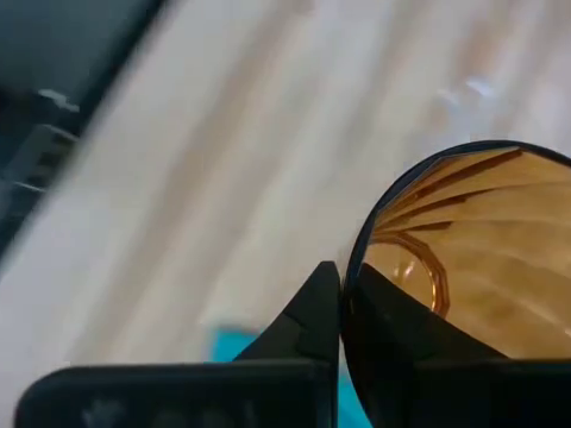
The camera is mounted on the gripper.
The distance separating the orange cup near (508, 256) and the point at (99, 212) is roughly 27 centimetres.
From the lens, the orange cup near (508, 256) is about 14 centimetres away.
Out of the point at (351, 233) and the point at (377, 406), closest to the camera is the point at (377, 406).
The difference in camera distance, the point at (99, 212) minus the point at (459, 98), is -5 centimetres.
